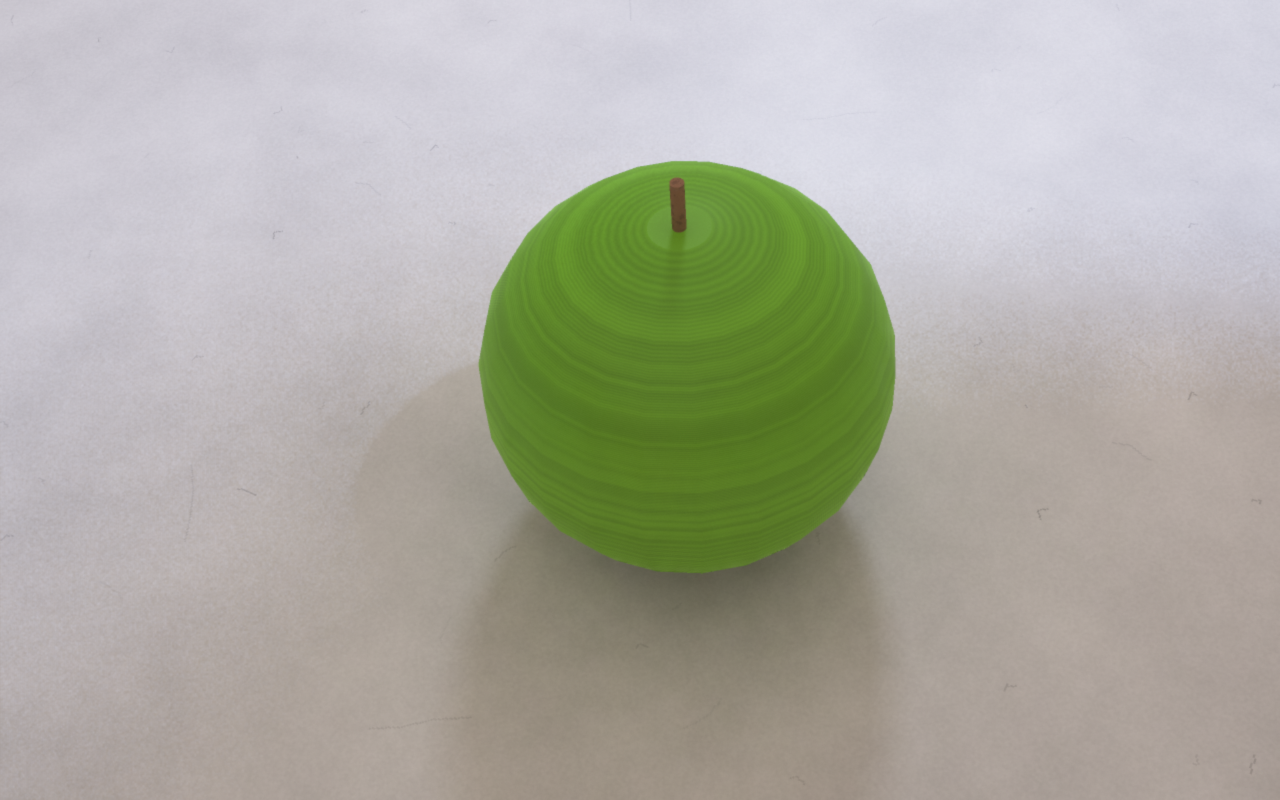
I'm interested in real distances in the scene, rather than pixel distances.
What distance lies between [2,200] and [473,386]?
0.138 m

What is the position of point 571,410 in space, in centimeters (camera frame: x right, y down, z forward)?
(-1.1, 0.2, 27.1)

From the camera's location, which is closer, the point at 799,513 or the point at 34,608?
the point at 799,513

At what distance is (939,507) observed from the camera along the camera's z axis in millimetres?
322

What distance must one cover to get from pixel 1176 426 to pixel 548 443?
137 millimetres

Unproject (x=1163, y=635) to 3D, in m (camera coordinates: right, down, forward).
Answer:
(0.097, 0.044, 0.300)

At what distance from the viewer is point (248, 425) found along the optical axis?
34.6 centimetres

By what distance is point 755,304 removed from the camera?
0.880 feet

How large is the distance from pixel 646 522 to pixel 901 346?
0.098m

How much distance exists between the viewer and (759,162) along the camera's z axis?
391 mm

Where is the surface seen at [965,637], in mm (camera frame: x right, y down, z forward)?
(61, 44, 302)

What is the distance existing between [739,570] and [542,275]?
74 millimetres

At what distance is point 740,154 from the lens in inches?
15.50

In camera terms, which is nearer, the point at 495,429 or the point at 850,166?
the point at 495,429

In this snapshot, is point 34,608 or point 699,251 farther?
point 34,608

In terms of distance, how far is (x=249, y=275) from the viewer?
376mm

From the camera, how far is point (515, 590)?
31.5cm

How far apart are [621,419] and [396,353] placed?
104mm

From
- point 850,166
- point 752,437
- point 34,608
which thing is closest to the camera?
point 752,437

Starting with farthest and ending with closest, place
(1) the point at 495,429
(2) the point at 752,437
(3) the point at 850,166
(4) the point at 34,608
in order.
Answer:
(3) the point at 850,166 > (4) the point at 34,608 > (1) the point at 495,429 > (2) the point at 752,437

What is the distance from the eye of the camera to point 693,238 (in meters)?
0.274

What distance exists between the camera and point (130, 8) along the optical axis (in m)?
0.448

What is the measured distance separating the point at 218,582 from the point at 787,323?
0.423 feet
